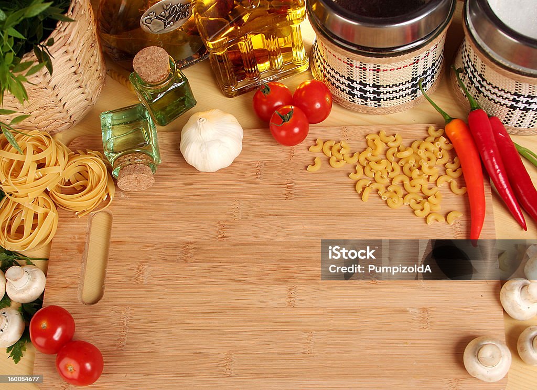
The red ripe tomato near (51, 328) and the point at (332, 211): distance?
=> Looks like 231 mm.
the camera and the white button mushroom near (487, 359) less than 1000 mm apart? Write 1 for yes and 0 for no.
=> 1
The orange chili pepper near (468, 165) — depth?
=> About 652 mm from the camera.
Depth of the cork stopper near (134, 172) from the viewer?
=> 653 mm or so.
